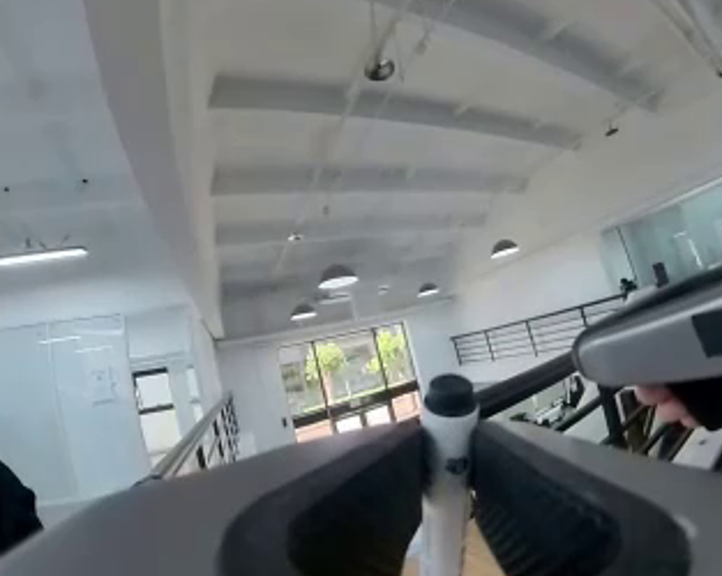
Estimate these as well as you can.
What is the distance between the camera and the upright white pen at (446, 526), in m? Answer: 0.11 meters
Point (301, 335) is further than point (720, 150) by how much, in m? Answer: 3.52 meters
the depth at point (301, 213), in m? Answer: 4.89 meters
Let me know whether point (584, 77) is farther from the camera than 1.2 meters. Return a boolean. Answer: True
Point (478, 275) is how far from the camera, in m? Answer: 6.25 meters
